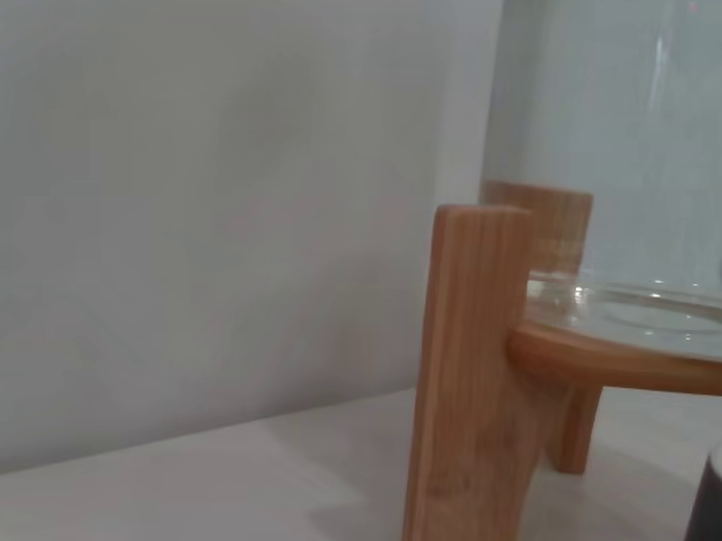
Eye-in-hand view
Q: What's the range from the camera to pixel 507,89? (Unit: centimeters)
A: about 30.8 centimeters
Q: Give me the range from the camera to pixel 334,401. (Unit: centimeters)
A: about 50.5 centimeters
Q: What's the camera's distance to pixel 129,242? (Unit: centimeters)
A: about 39.3 centimeters
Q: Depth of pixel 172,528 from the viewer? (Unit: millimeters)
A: about 335 millimeters
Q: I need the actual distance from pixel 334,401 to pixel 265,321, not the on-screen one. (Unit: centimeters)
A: about 7.9 centimeters
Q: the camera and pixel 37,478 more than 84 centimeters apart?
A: no
